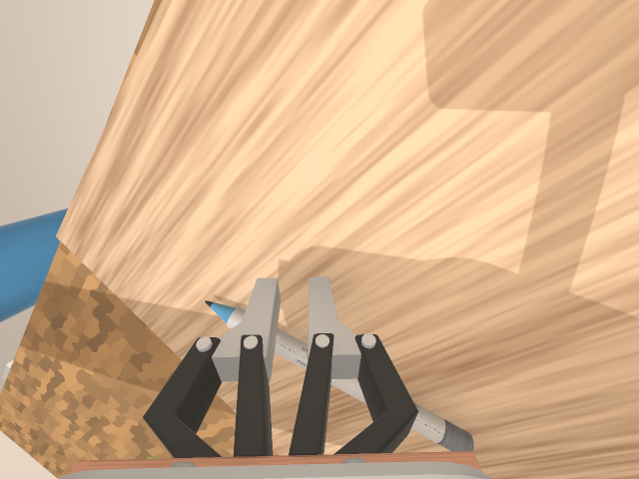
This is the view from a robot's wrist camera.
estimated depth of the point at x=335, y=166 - 106 mm
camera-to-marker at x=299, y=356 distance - 138 mm
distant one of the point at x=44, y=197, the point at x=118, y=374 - the point at x=44, y=197
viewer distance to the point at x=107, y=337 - 207 mm
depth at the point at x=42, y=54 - 1062 mm
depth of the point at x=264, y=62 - 100 mm
